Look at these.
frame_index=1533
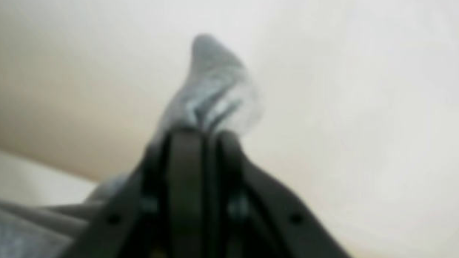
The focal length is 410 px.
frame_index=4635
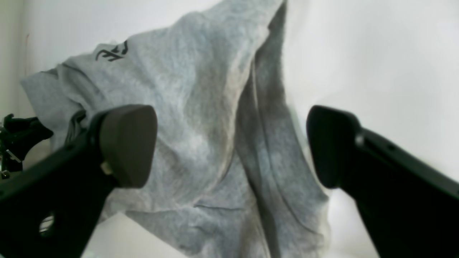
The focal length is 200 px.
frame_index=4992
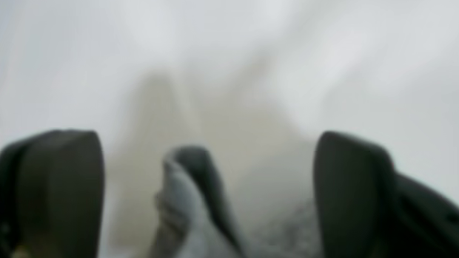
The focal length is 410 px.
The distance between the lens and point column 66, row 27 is 0.160 meters.
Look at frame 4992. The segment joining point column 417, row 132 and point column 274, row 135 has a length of 0.057 meters.
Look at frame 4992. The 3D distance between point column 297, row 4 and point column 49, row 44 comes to 0.099 meters.
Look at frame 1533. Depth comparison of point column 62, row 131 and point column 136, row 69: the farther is point column 62, row 131.
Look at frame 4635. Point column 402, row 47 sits 0.091 meters from the camera.
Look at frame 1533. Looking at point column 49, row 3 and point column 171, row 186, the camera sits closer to point column 171, row 186.
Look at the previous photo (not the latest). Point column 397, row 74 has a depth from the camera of 0.093 meters.
